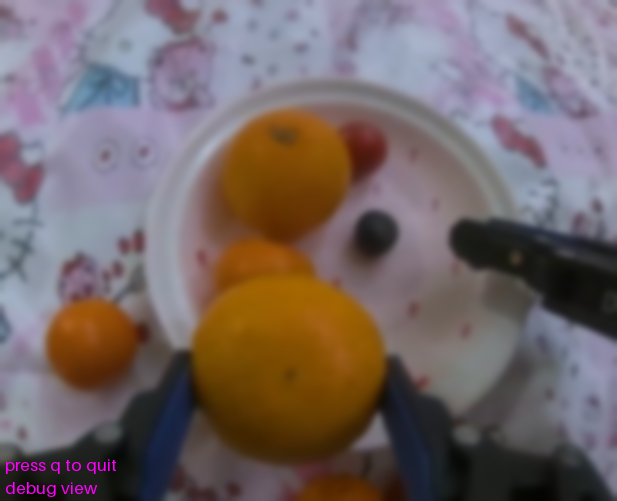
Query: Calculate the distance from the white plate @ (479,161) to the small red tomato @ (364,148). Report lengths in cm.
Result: 7.3
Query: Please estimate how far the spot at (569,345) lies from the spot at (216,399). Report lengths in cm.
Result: 21.5
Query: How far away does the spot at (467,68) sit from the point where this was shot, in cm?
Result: 25.2
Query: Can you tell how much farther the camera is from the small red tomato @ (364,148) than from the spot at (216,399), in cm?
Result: 10.1
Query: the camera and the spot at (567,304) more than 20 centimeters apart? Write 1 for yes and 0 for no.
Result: 0
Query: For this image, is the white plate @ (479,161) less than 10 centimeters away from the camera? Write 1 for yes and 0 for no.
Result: 0
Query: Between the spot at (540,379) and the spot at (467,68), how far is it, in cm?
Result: 22.9
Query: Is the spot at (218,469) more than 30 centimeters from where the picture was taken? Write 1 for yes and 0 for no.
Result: 0
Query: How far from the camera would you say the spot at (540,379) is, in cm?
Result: 18.0
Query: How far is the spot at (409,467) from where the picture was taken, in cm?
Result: 7.5
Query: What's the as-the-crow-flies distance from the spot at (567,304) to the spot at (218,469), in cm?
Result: 16.1
